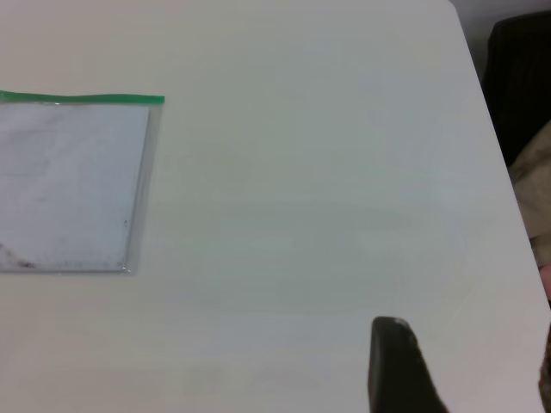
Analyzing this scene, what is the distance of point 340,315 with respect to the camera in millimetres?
495

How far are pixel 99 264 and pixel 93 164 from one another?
0.123 metres

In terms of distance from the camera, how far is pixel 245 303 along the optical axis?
50.0 cm

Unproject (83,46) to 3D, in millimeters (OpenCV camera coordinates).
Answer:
(-239, -211, 676)

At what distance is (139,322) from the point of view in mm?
488

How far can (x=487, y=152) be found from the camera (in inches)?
23.63

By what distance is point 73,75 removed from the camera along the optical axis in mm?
647

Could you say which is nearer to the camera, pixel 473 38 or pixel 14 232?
pixel 14 232

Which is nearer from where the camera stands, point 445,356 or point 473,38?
point 445,356

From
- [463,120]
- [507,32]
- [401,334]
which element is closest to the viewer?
[401,334]

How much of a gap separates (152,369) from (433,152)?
0.379 metres

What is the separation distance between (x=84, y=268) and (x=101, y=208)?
0.068 meters

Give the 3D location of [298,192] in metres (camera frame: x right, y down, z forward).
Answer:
(0.030, -0.020, 0.565)

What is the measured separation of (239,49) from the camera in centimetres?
68.1

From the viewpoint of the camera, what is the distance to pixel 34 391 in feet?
1.493

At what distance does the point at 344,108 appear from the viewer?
630mm

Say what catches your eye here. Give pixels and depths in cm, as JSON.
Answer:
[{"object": "bag", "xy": [70, 181], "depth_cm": 56.4}]

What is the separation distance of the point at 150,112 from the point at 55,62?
0.487 ft
